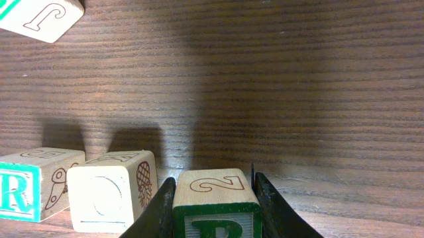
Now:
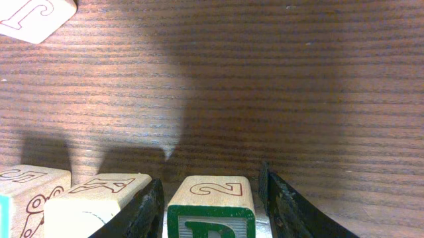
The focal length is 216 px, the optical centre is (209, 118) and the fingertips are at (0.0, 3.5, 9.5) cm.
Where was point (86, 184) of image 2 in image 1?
[99, 158]
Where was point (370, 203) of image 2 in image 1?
[339, 167]
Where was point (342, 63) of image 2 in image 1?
[311, 47]
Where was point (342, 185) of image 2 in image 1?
[315, 153]
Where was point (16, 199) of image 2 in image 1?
[44, 169]
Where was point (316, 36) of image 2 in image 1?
[288, 25]
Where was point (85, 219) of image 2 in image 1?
[100, 183]
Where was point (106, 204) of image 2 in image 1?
[116, 169]
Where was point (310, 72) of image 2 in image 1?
[285, 56]
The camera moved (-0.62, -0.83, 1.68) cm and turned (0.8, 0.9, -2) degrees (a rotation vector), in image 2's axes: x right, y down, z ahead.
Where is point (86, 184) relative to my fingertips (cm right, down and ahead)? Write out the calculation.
Match in image 1: (99, 158)
Lens distortion: small
Corrected for the turn = (99, 158) rotated by (-0.8, -0.9, 2) degrees = (93, 158)
Parallax in y = 158 - 184 = -26 px
Pixels from centre = 158 - 118 = 40 px
Depth = (focal length × move down - pixels from centre × move ahead) / parallax = (216 × (-0.83) - 40 × 1.68) / (-26) = (-179.28 - 67.2) / (-26) = -246.48 / (-26) = 9.5 cm
Right of the camera ≈ -5.5 cm
Down from the camera ≈ 3.0 cm
From the fingertips = (right, down, depth) - fingertips = (-5.5, 3.0, 9.5) - (0.0, 3.5, 9.5) = (-5.5, -0.5, 0.0) cm
Between the fingers? no
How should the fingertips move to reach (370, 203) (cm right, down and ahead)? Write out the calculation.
Match in image 1: (339, 167)
Lens distortion: small
Corrected for the turn = (339, 167) rotated by (-0.8, -0.9, 2) degrees = (333, 174)
Parallax in x = 333 - 370 = -37 px
Pixels from centre = 333 - 209 = 124 px
Depth = (focal length × move right - pixels from centre × move ahead) / parallax = (216 × (-0.62) - 124 × 1.68) / (-37) = (-133.92 - 208.32) / (-37) = -342.24 / (-37) = 9.2 cm
Right of the camera = (x - centre x) × depth / focal length = (370 - 209) × 9.2 / 216 = 6.9 cm
Down from the camera = (y - centre y) × depth / focal length = (203 - 118) × 9.2 / 216 = 3.6 cm
From the fingertips = (right, down, depth) - fingertips = (6.9, 3.6, 9.2) - (0.0, 3.5, 9.5) = (6.9, 0.1, -0.3) cm
Between the fingers? no
